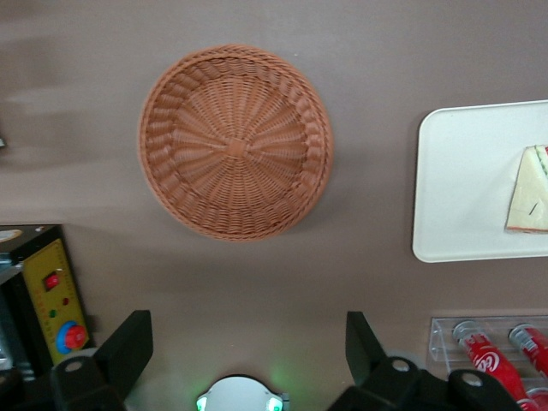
**Question:** Kindly provide the distance between the sandwich @ x=531, y=193 and the basket @ x=235, y=141. Report lengths in millimeters. Just the number.
**Answer:** 490

**Question:** Report the depth value at the sandwich @ x=531, y=193. Report lengths in millimeters. Just the number.
**Answer:** 542

**Question:** The point at x=464, y=202 to the tray @ x=467, y=189, how far in millimeters? Just the number.
**Answer:** 23

